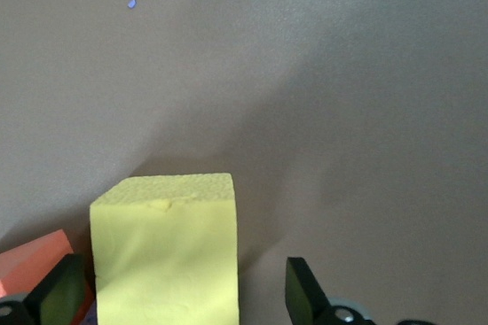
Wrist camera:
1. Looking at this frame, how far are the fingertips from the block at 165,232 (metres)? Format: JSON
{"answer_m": 0.04}
